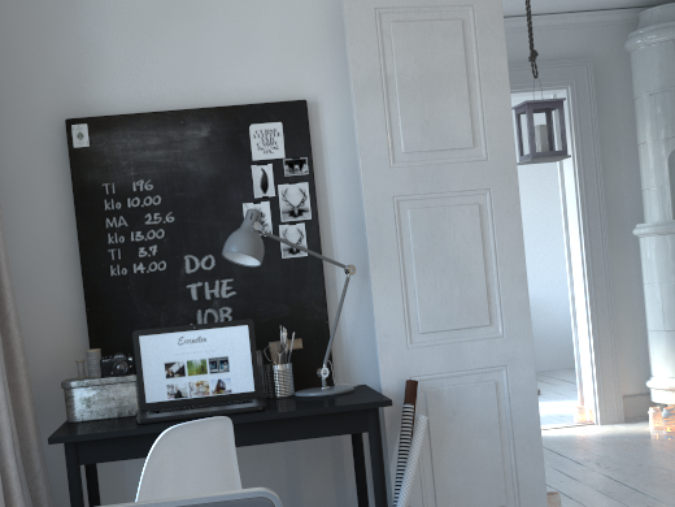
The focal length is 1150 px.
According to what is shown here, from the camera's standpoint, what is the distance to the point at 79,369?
14.1 ft

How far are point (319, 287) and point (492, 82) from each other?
1.08 meters

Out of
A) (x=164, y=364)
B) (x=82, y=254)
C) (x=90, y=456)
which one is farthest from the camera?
(x=82, y=254)

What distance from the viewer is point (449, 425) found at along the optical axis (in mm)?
4586

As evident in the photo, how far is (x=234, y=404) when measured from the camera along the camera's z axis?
4.08 metres

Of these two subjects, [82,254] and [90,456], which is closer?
[90,456]

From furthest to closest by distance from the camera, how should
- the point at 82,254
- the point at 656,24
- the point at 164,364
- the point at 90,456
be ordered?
1. the point at 656,24
2. the point at 82,254
3. the point at 164,364
4. the point at 90,456

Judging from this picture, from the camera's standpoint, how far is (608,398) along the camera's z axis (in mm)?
7877

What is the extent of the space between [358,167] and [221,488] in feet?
5.23

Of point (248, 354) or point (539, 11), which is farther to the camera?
point (539, 11)

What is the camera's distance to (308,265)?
4619 millimetres

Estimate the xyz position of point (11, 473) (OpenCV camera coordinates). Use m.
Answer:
(-1.10, 0.74, 3.83)

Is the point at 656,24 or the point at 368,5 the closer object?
the point at 368,5

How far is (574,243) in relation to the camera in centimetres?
805

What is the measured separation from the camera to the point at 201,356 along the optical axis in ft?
13.9

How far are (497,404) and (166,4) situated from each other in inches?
81.9

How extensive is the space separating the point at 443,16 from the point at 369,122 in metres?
0.54

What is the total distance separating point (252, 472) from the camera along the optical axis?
15.2ft

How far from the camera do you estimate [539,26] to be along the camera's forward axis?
7918 mm

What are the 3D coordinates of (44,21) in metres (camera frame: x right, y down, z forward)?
(-1.15, -0.90, 4.58)

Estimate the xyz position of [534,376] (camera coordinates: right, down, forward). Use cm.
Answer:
(81, 50, 469)

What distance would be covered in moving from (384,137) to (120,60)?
1092 mm

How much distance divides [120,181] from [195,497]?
8.23ft
